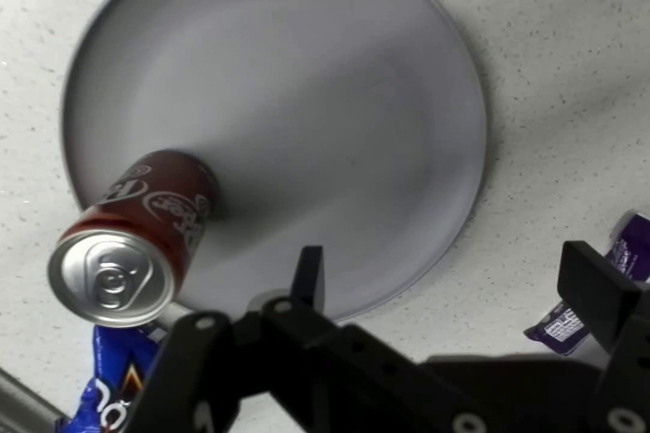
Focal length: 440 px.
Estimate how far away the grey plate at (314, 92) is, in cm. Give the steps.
Real span ≈ 26.5 cm
Opposite edges: (65, 159), (483, 159)
Span in pixels = 483 − 65 = 418 px
Depth = focal length × real span ÷ span in pixels = 440 × 26.5 ÷ 418 = 27.9 cm
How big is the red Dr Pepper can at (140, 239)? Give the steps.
Real span ≈ 11.4 cm
Opposite edges: (76, 314), (205, 166)
Span in pixels = √((205 − 76)² + (314 − 166)²) = 196 px
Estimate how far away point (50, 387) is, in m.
0.352
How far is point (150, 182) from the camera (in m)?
0.230
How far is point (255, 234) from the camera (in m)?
0.314
